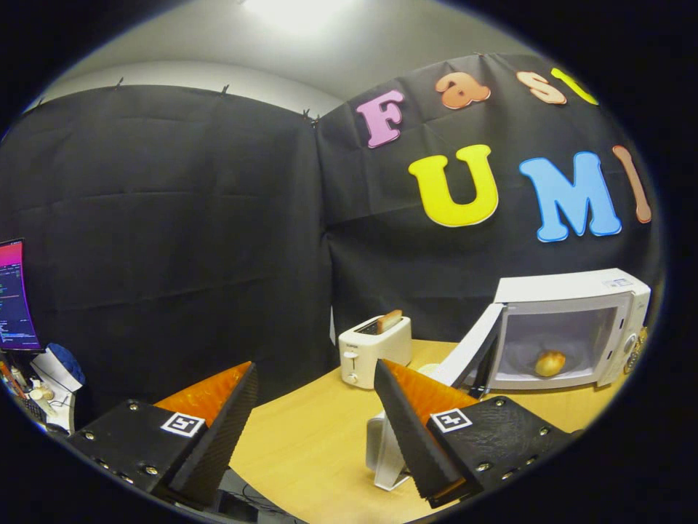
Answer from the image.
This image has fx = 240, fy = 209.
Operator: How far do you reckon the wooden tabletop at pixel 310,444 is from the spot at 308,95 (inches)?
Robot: around 103.0 inches
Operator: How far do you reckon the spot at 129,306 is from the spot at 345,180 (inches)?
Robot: around 40.2 inches
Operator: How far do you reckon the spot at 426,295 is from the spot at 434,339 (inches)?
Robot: around 7.5 inches
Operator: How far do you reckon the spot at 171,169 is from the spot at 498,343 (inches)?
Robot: around 40.5 inches
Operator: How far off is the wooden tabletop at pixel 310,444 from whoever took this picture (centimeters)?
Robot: around 30.1 centimeters
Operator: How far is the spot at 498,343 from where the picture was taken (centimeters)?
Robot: around 34.6 centimeters
